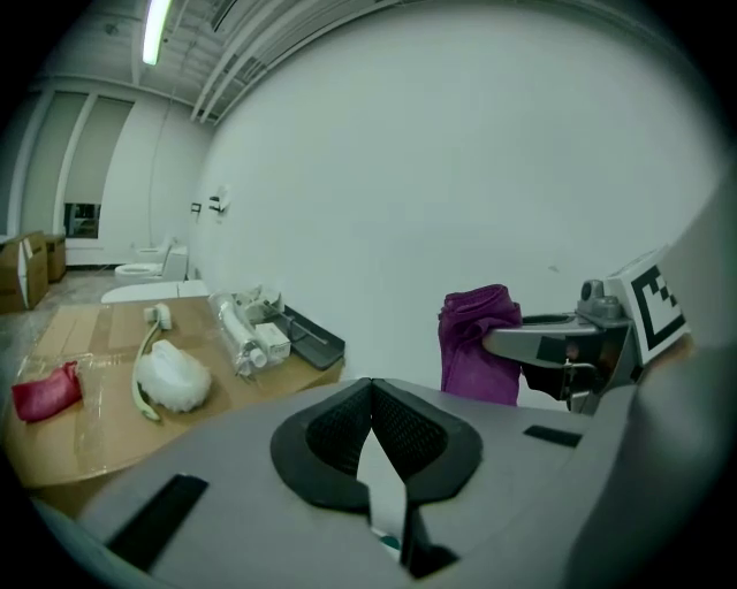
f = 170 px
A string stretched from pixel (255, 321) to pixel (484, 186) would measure 73.1 centimetres.
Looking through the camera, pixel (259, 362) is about 34.8 centimetres away.
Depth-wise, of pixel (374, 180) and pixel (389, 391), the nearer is pixel (389, 391).
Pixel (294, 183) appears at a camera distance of 58.7 centimetres.
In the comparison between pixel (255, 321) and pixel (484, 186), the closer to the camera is pixel (484, 186).
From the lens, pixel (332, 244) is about 50.4 centimetres away.
